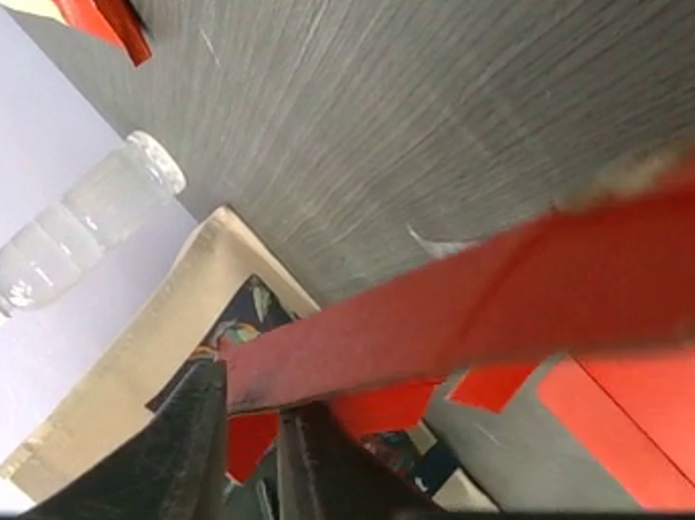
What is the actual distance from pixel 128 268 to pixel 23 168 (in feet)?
0.501

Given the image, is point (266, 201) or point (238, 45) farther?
point (266, 201)

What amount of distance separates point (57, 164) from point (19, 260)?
0.244 metres

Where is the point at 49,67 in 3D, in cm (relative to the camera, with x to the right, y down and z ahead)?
(-32.0, -20.7, 82.9)

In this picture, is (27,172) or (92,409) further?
(27,172)

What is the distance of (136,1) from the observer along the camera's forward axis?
41.0cm

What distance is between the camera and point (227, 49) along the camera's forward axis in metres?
0.359

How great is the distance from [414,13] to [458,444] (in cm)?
42.7

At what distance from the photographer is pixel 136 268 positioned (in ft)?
2.732

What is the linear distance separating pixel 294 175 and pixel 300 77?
108mm

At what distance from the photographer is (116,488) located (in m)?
0.082

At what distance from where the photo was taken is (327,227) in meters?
0.445

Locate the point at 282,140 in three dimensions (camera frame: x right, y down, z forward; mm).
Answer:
(-33, -59, 395)

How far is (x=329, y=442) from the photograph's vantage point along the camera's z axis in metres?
0.101

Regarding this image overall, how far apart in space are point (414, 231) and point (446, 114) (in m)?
0.101

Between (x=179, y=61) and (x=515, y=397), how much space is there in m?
0.252

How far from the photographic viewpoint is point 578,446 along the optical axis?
385mm

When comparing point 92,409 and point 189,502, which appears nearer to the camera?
point 189,502

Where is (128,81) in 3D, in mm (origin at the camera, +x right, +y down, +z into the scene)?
(-158, -128, 562)

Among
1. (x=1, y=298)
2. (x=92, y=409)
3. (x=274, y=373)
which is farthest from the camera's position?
(x=1, y=298)

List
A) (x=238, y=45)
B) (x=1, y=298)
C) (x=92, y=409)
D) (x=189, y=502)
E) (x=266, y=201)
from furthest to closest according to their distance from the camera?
(x=1, y=298), (x=92, y=409), (x=266, y=201), (x=238, y=45), (x=189, y=502)

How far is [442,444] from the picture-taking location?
0.615m

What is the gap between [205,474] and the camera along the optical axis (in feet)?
0.300
